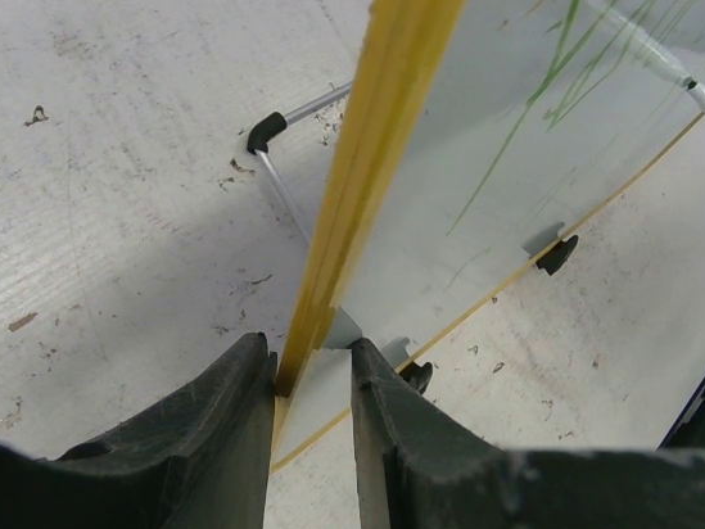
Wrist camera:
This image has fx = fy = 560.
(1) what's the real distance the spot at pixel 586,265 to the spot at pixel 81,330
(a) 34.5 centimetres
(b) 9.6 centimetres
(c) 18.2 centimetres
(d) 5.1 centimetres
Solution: (a) 34.5 centimetres
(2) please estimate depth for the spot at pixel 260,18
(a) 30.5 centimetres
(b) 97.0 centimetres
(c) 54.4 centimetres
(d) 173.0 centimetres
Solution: (a) 30.5 centimetres
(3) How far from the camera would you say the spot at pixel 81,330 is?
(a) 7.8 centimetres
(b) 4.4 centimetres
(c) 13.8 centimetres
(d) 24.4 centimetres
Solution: (d) 24.4 centimetres
